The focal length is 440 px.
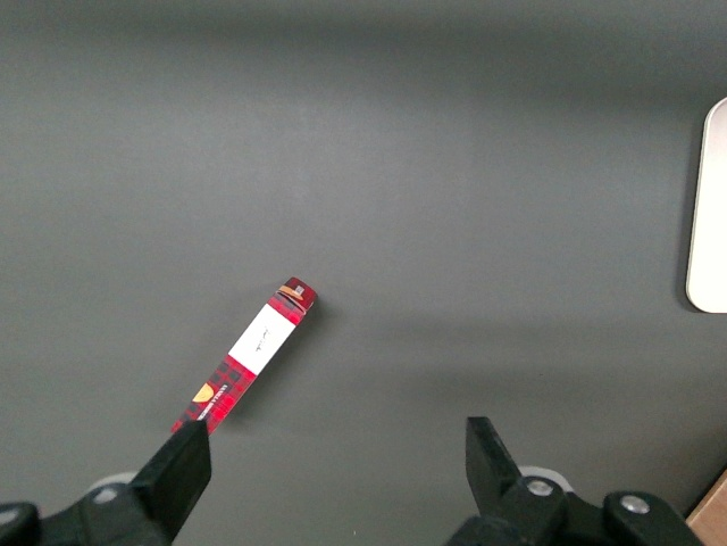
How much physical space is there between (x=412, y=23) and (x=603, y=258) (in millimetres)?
366

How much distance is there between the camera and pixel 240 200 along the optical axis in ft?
1.760

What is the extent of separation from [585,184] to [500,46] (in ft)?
0.634

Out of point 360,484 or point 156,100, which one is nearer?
point 156,100

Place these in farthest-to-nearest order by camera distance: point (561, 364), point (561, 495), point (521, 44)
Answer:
point (561, 364)
point (521, 44)
point (561, 495)

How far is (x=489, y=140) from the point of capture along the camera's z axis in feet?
1.727

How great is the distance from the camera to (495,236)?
1.777ft

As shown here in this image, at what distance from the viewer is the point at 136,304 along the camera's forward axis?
552mm

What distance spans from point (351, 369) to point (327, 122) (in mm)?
306

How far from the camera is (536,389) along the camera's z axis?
0.574 m

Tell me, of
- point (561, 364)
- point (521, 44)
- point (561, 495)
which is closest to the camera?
point (561, 495)

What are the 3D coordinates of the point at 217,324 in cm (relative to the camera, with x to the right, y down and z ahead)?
(-18.9, 5.8, 55.7)

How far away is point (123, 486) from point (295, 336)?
0.483 meters

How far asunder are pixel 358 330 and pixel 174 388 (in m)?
0.252

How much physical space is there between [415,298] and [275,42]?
346mm

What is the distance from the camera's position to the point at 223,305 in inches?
21.77

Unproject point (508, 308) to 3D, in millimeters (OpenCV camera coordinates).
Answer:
(179, 38, 555)

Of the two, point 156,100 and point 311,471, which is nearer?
point 156,100

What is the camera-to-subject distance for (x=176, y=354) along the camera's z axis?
0.562m

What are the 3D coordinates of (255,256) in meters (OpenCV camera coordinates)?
(-0.138, -0.028, 0.545)

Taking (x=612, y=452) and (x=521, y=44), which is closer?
(x=521, y=44)

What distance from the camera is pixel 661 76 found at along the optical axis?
0.517 m

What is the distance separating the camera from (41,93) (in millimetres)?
519
